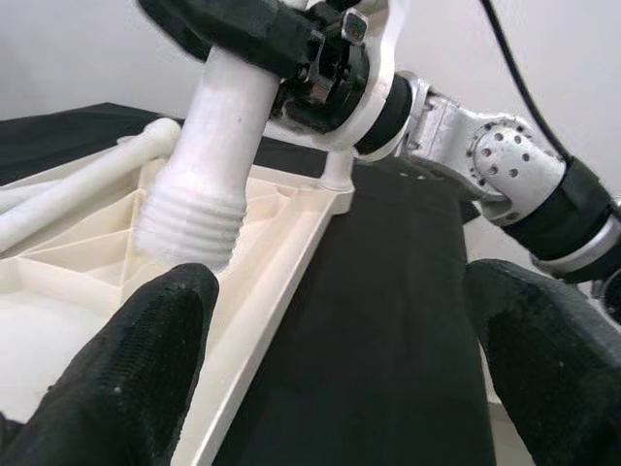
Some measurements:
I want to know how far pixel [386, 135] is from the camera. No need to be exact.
approx. 22 cm
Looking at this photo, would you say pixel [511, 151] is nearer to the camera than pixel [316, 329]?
yep
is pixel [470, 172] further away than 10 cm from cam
yep
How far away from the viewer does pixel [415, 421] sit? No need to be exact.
approx. 28 cm
